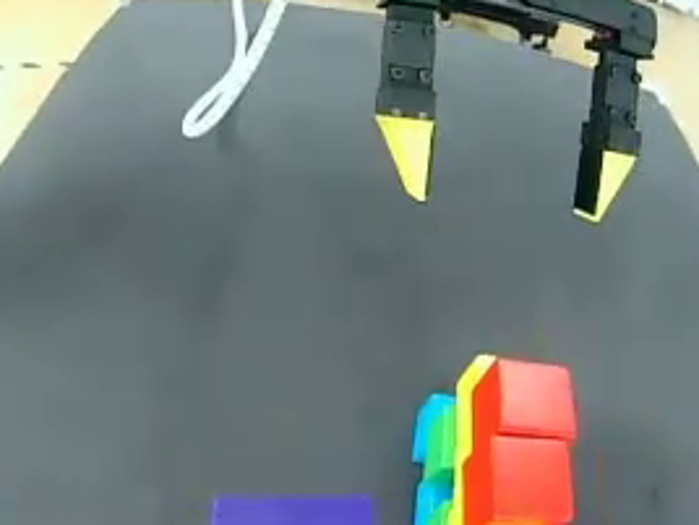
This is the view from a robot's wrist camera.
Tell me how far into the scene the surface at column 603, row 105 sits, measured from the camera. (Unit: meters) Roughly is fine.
0.24 meters.
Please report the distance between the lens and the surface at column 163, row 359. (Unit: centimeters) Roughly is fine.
30 centimeters.
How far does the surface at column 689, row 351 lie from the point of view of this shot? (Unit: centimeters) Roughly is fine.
36 centimeters.
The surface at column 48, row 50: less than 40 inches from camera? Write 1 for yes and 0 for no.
0
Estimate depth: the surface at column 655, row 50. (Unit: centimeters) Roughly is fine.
269 centimeters.
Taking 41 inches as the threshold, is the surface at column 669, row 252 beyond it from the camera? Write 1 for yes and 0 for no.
0
